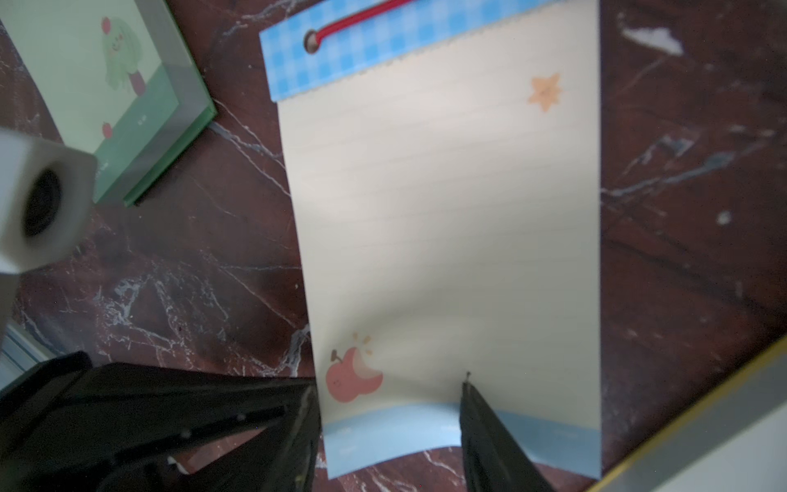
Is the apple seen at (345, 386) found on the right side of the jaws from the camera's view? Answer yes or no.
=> No
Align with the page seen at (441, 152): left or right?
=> Right!
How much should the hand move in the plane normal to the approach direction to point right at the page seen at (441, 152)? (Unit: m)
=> It's 0.016 m right and 0.072 m up in the gripper's frame.
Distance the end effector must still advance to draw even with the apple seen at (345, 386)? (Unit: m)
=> 0.012 m or so.
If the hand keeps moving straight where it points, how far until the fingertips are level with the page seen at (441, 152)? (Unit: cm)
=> About 2.7 cm.
